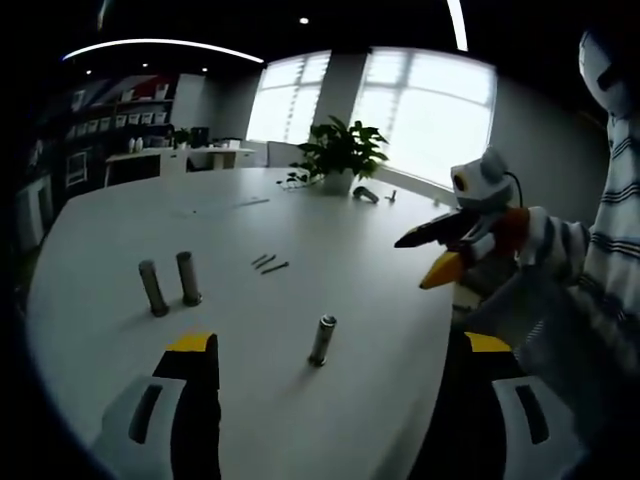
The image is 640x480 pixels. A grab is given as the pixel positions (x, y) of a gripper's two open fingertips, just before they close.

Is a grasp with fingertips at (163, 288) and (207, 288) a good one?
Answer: No

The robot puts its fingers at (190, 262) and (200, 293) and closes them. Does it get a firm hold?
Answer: Yes

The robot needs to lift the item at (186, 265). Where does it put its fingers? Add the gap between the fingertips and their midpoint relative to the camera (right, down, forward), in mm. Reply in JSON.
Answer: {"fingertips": [[172, 278], [203, 277]], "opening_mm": 41, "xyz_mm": [-169, 40, 199]}

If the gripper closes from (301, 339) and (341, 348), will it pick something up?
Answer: Yes

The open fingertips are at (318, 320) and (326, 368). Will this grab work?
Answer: Yes

